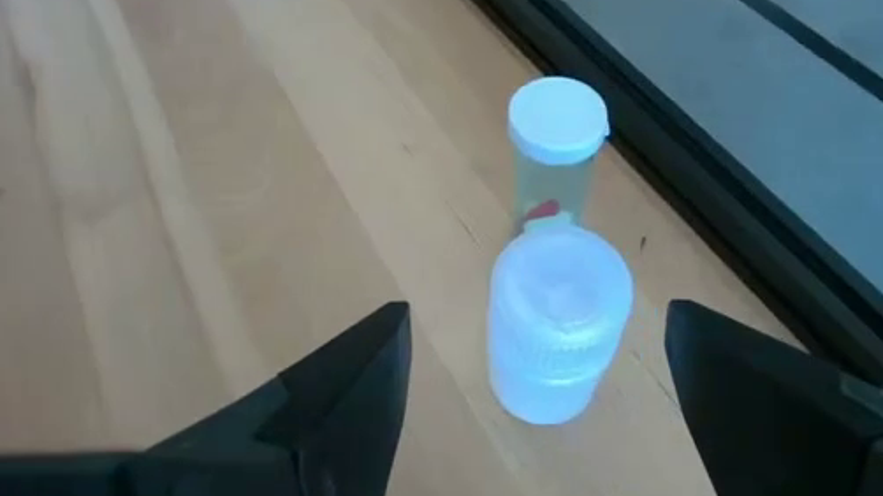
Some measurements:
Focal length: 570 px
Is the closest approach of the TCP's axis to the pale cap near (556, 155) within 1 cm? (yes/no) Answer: No.
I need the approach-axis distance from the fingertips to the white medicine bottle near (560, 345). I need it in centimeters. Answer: 1.0 cm.
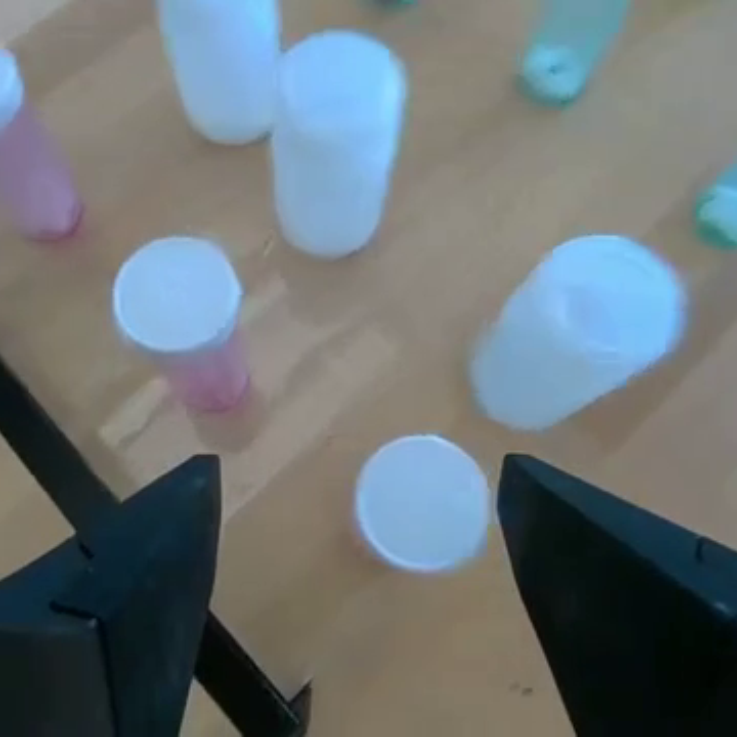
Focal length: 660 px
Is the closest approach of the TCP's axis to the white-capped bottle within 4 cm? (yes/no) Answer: Yes.
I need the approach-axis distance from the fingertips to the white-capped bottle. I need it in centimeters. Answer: 1.7 cm.
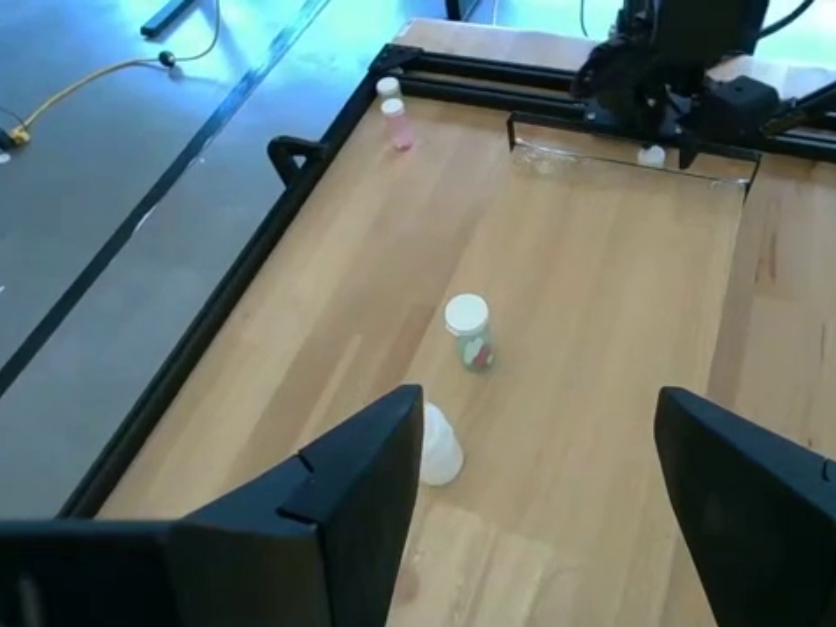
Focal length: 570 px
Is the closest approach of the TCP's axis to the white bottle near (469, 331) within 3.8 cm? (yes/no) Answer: No.
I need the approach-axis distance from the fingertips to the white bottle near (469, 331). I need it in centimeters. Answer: 22.1 cm.
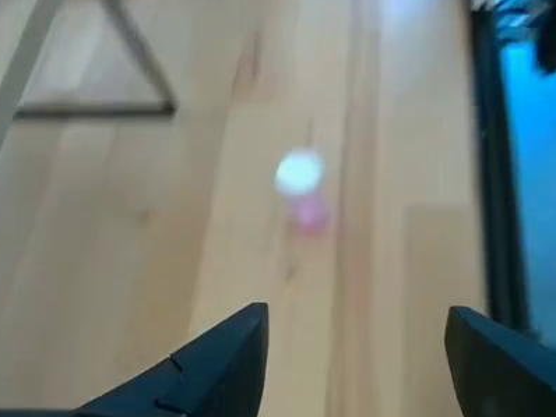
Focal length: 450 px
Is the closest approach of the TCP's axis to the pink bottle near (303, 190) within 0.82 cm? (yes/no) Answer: No.
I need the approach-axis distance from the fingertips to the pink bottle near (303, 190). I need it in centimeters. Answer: 16.4 cm.
